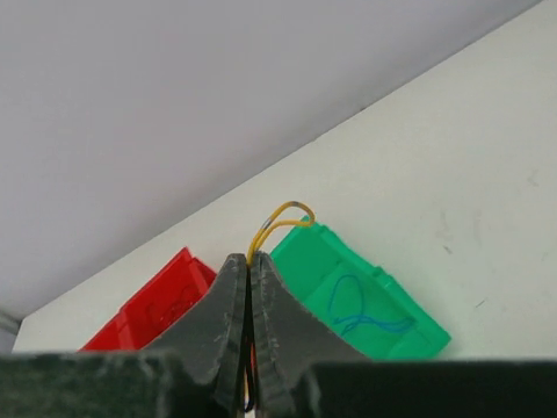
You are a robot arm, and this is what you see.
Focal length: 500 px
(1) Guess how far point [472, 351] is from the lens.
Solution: 421 millimetres.
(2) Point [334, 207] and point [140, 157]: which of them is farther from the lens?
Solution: It would be point [140, 157].
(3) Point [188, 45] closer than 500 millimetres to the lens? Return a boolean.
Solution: false
